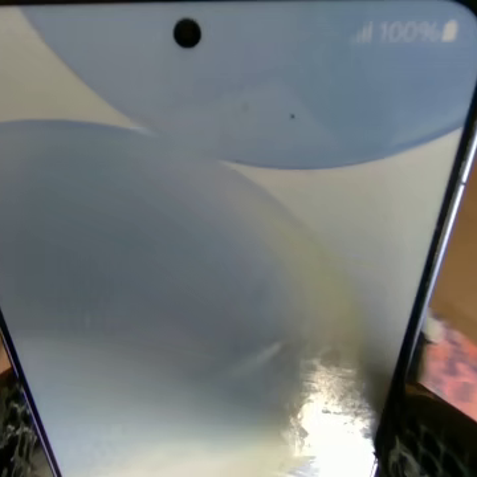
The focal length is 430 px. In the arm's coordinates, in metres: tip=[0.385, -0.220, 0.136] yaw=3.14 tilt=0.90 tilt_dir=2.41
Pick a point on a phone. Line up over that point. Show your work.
Phone: at (204, 153)
Going straight down, the gripper lands at: (211, 391)
Error right in the picture ≈ 0.014 m
Error up in the picture ≈ 0.052 m
Picture right, in the arm's axes = (cos(yaw), sin(yaw)) = (cos(3.14), sin(3.14)) = (-1.000, 0.002)
Picture up, in the arm's axes = (-sin(yaw), cos(yaw)) = (-0.002, -1.000)
Move = error right × picture right + error up × picture up = 0.014 × (-1.000, 0.002) + 0.052 × (-0.002, -1.000) = (-0.014, -0.052) m
Target = tip + move = (0.385, -0.220) + (-0.014, -0.052) = (0.371, -0.272) m
Length of the move = √((-0.014)² + (-0.052)²) = 0.054 m
Already lined up (within 0.02 m)? 0.054 ≥ 0.02, so no
